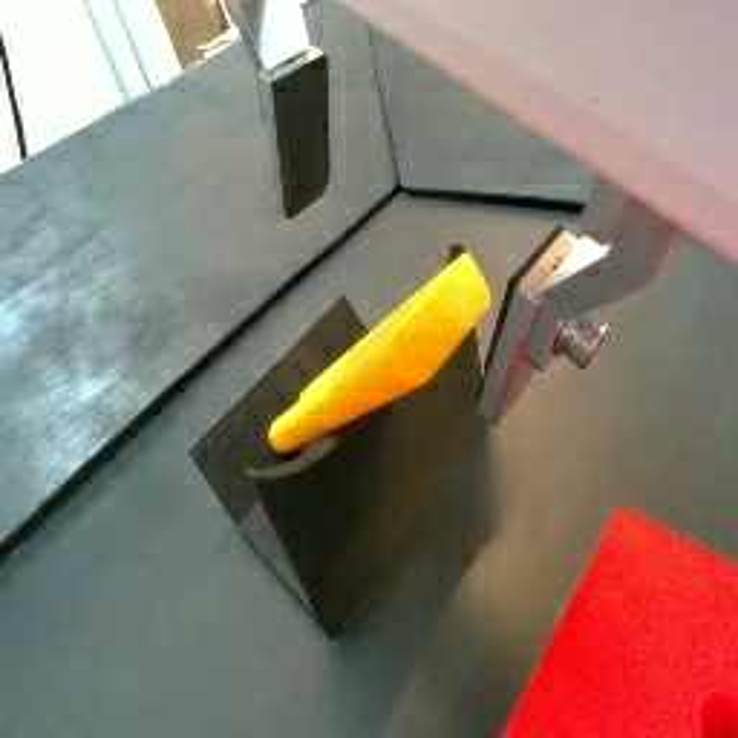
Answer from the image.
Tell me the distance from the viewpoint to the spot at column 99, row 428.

330 mm

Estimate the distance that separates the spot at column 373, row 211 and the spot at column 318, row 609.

347 mm

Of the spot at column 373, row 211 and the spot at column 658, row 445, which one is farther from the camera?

the spot at column 373, row 211

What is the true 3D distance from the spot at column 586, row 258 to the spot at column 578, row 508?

121 mm

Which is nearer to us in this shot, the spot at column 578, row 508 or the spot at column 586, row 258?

the spot at column 586, row 258

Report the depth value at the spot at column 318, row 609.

182 mm

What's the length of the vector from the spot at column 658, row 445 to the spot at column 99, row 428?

350 mm

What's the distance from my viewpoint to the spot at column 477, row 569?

189 mm

